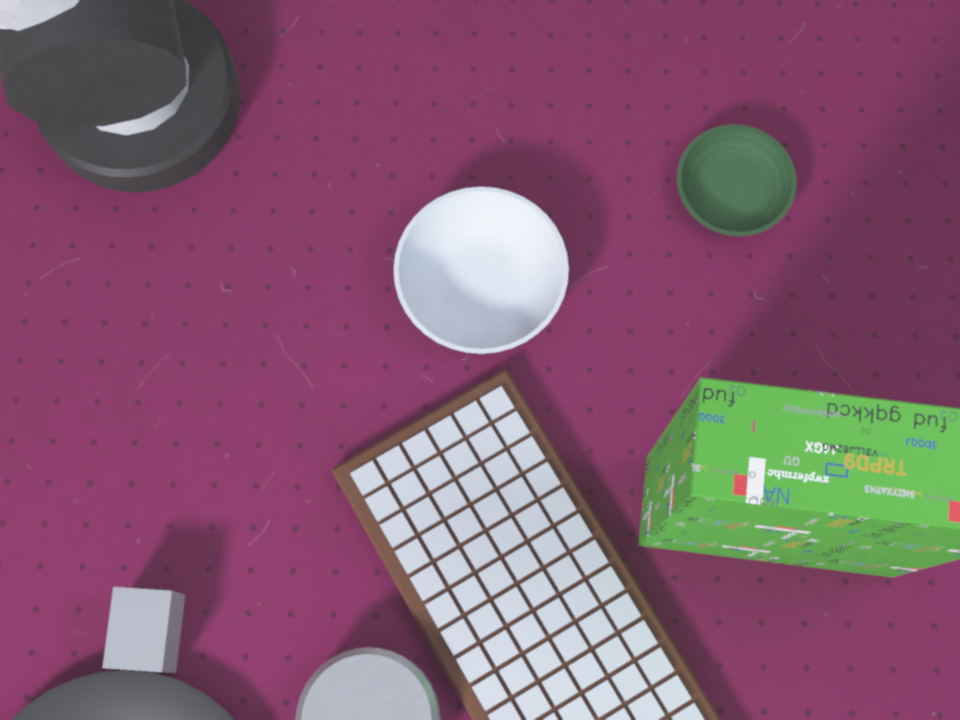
how far apart the spot at pixel (730, 181) and the spot at pixel (396, 577)
Options: 13.6in | 3.2in | 6.6in | 28.0in
Answer: 13.6in
Between the keyboard located at (514, 569) and the box located at (806, 479), which is nearer the lens?
Options: the keyboard | the box
Answer: the box
Distance of the spot at pixel (408, 295) from the lens?
Options: 18.0in | 33.2in | 9.8in
Answer: 33.2in
